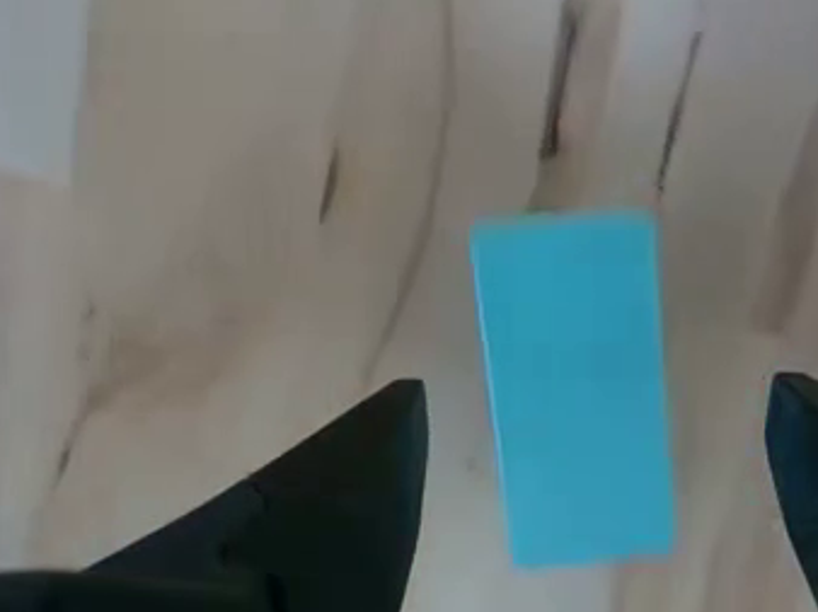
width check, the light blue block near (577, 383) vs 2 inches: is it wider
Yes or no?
No.
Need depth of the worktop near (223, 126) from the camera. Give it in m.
0.141 metres, roughly.
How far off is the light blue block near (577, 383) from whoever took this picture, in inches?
Depth: 5.4 inches.
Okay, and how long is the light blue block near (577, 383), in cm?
About 6.4 centimetres.
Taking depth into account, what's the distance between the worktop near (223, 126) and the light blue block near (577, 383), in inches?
My estimate is 3.1 inches.
